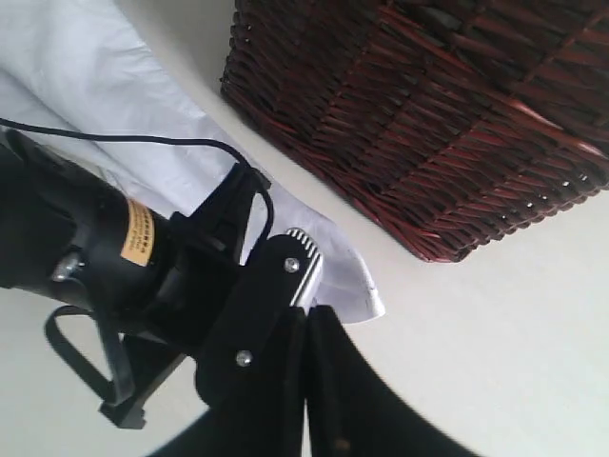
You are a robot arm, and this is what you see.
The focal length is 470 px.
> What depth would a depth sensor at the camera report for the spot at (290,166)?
0.449 m.
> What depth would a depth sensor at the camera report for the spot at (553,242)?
0.512 m.
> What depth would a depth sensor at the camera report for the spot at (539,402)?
0.439 m.
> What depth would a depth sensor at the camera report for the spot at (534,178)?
0.312 m.
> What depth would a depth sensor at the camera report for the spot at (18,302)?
0.345 m.
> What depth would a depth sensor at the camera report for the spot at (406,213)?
0.420 m.
